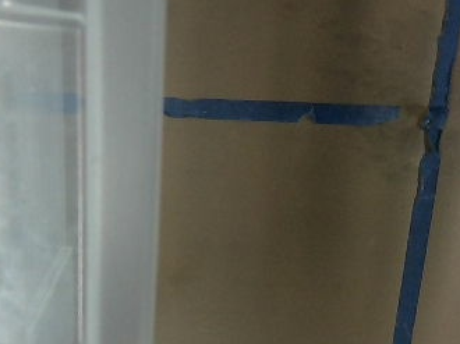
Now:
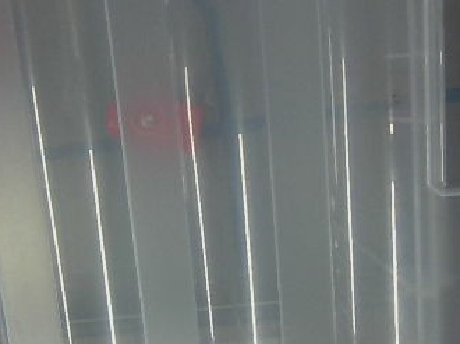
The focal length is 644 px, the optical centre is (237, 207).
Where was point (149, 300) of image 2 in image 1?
out of view
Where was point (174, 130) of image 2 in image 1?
out of view
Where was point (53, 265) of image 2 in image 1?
out of view
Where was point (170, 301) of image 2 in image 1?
out of view
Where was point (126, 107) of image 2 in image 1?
out of view
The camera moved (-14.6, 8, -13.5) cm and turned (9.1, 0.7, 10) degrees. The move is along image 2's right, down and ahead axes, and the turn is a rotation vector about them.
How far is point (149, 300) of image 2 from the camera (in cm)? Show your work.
In image 1: out of view, so can't triangulate
Depth by eye ≈ 34.6 cm
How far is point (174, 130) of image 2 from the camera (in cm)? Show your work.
In image 1: out of view, so can't triangulate
Depth by eye ≈ 32.9 cm
